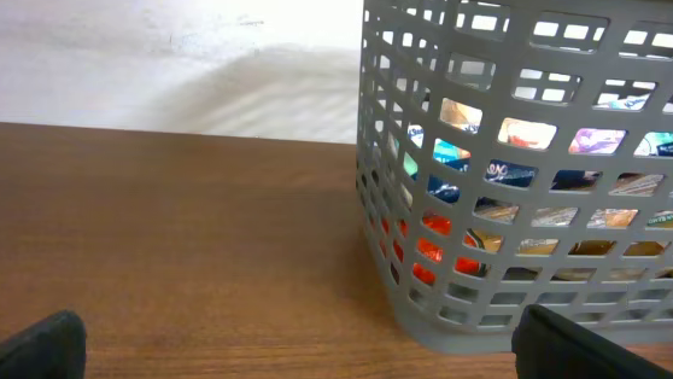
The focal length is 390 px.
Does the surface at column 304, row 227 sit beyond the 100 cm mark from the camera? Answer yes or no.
No.
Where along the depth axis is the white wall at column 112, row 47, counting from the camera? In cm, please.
52.0
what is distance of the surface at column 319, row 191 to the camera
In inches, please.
19.4
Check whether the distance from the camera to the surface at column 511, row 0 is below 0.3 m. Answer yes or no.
Yes.
